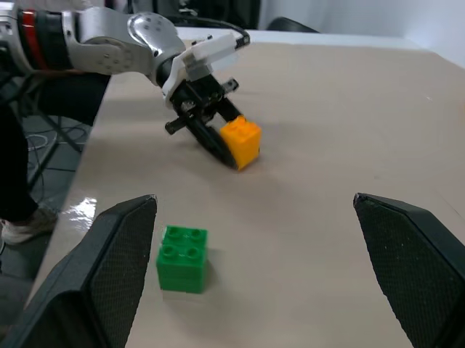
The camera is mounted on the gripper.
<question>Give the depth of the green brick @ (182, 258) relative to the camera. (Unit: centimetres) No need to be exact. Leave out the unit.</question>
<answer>18</answer>
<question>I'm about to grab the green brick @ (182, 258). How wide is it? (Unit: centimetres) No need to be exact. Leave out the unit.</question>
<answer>3</answer>
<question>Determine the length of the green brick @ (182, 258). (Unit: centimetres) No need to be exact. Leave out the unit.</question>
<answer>4</answer>
